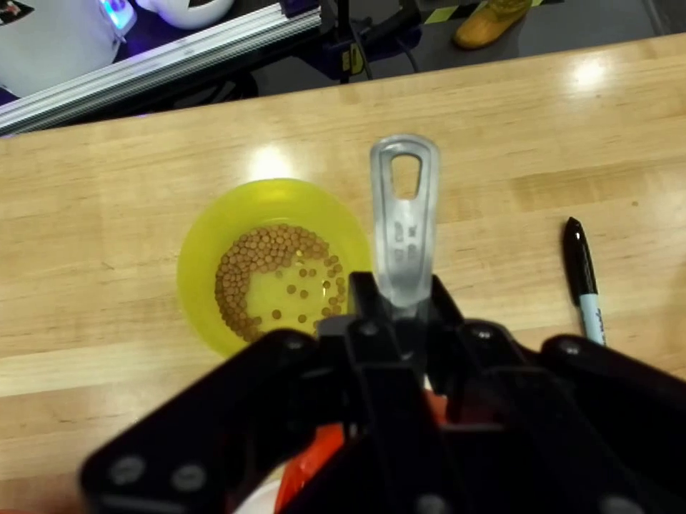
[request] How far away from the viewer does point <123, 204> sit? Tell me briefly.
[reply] 0.37 m.
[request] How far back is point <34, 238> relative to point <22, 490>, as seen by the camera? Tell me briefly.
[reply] 0.05 m, approximately.
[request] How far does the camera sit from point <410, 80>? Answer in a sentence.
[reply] I'd say 0.39 m.
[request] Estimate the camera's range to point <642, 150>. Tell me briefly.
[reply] Roughly 0.38 m from the viewpoint.
